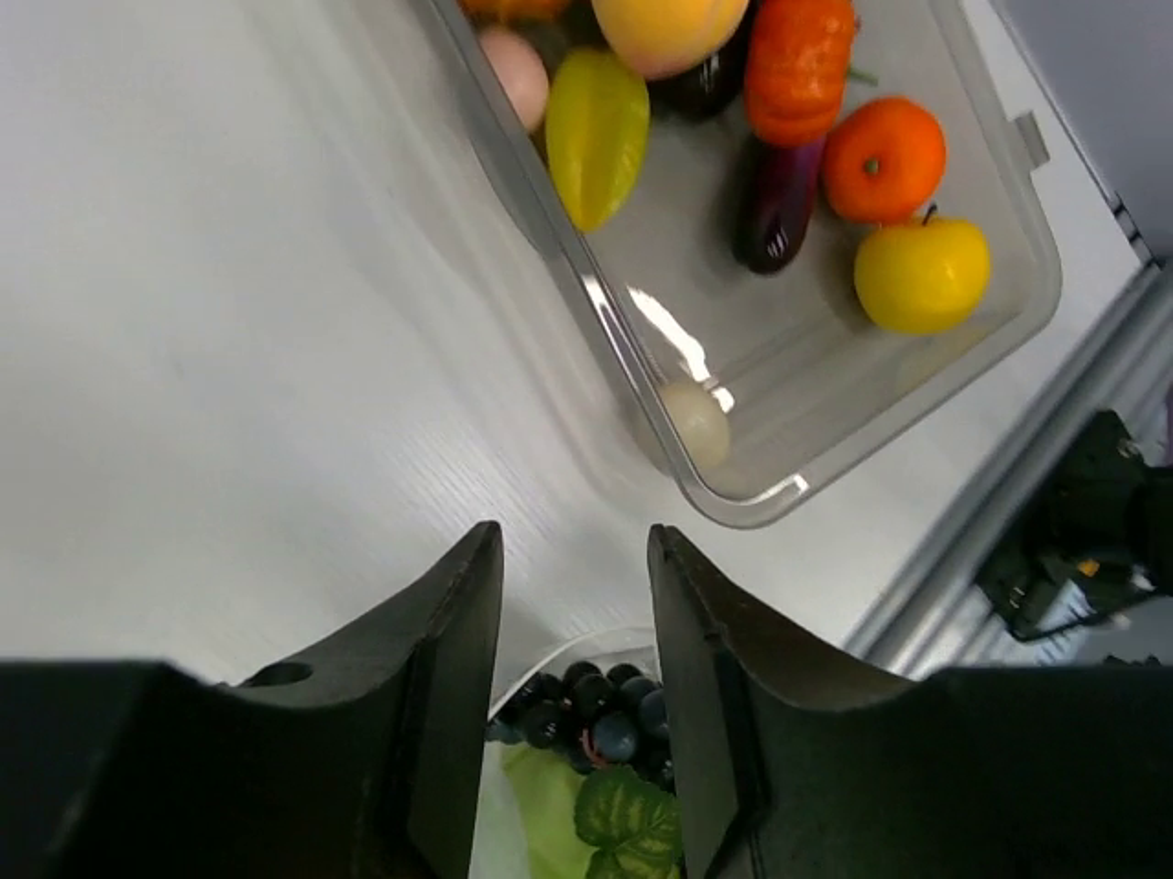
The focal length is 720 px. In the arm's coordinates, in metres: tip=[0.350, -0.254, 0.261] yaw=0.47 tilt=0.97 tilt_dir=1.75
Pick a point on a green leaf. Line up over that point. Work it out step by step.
Green leaf: pixel (625, 815)
Spot straight below the gripper: (397, 500)
Error right in the image ≈ 0.063 m
Error up in the image ≈ -0.114 m
Image right, in the arm's axes = (cos(yaw), sin(yaw)) = (cos(0.47), sin(0.47)) = (0.892, 0.453)
Image up, in the arm's axes = (-sin(yaw), cos(yaw)) = (-0.453, 0.892)
Move = error right * image right + error up * image up = 0.063 * (0.892, 0.453) + (-0.114) * (-0.453, 0.892) = (0.108, -0.073) m
New position = tip + move = (0.350, -0.254) + (0.108, -0.073) = (0.458, -0.327) m
Distance to move = sqrt(0.108^2 + (-0.073)^2) = 0.130 m
Already lined up (within 0.02 m)? 0.130 >= 0.02, so no
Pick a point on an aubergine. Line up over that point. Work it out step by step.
Aubergine: pixel (776, 209)
Spot straight below the gripper: (397, 500)
Error right in the image ≈ 0.209 m
Error up in the image ≈ 0.174 m
Image right, in the arm's axes = (cos(yaw), sin(yaw)) = (cos(0.47), sin(0.47)) = (0.892, 0.453)
Image up, in the arm's axes = (-sin(yaw), cos(yaw)) = (-0.453, 0.892)
Move = error right * image right + error up * image up = 0.209 * (0.892, 0.453) + 0.174 * (-0.453, 0.892) = (0.108, 0.250) m
New position = tip + move = (0.350, -0.254) + (0.108, 0.250) = (0.458, -0.004) m
Distance to move = sqrt(0.108^2 + 0.250^2) = 0.272 m
Already lined up (within 0.02 m)? 0.272 >= 0.02, so no
